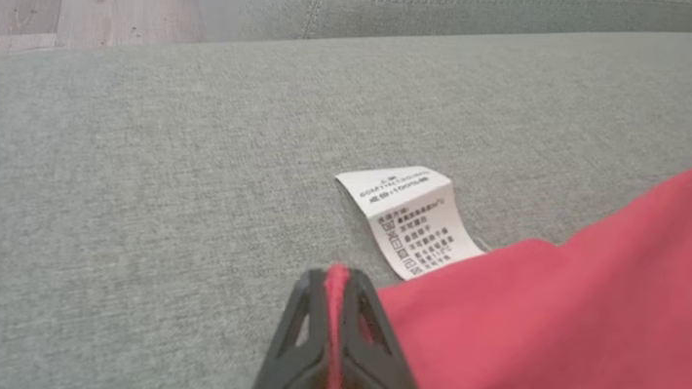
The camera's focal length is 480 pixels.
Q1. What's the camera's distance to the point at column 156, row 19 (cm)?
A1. 102.2 cm

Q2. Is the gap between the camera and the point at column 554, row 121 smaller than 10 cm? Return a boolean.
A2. False

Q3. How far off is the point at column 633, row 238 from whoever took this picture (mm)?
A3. 142 mm

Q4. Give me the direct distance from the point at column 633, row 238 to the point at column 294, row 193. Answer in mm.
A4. 103 mm

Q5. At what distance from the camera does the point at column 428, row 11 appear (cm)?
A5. 42.9 cm

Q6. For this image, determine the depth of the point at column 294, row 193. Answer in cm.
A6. 15.5 cm

